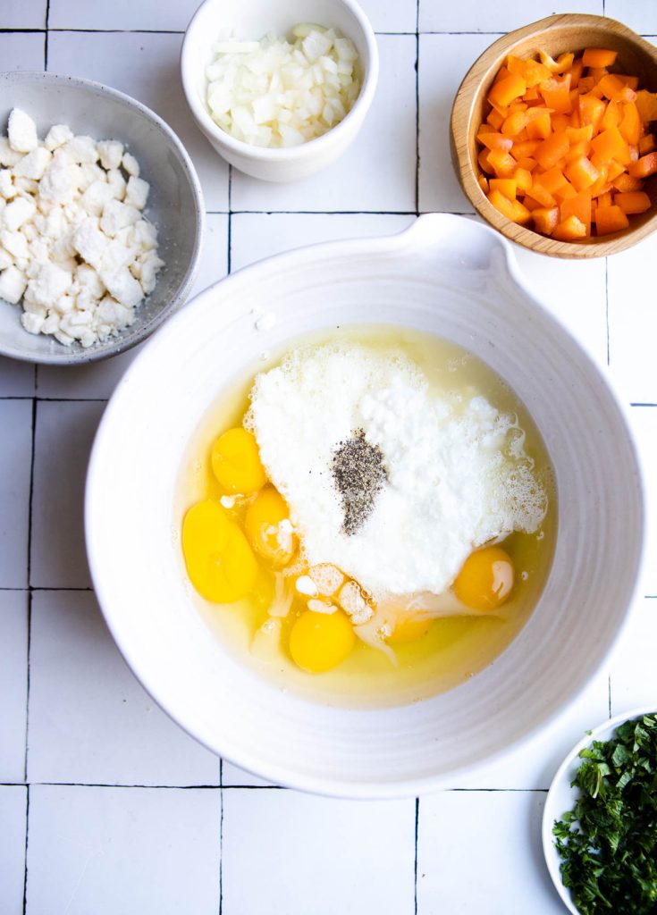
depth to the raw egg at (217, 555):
63.3 cm.
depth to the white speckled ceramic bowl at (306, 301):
61.9 cm.
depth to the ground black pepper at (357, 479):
63.0 cm.
